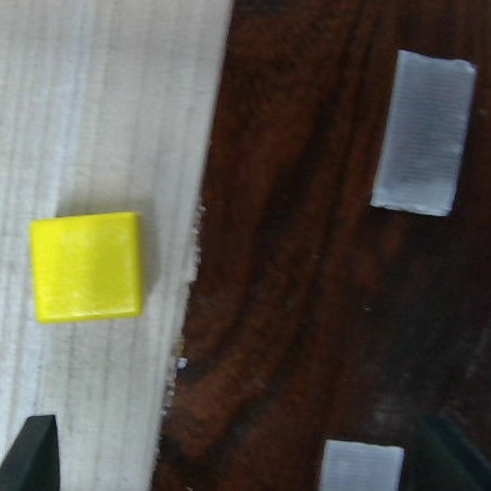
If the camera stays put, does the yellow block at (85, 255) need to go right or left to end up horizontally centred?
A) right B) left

A) right

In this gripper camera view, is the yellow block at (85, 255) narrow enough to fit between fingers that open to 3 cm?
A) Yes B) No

B) No

